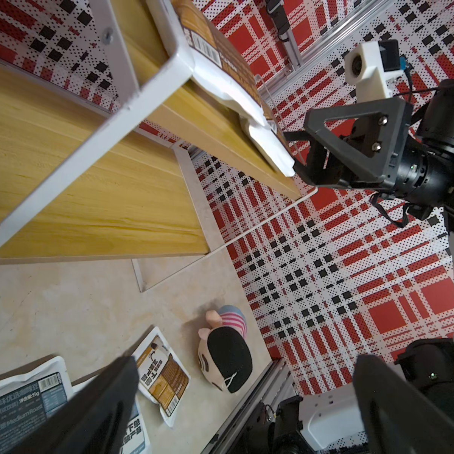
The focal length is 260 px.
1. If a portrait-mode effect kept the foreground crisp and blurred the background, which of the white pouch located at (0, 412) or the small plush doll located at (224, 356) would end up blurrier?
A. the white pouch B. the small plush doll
B.
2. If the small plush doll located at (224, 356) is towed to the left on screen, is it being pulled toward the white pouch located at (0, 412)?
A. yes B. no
A.
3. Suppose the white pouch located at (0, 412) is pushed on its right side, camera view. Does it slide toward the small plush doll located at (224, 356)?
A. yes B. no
B.
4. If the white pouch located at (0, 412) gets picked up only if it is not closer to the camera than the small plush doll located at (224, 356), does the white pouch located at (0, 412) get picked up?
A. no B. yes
A.
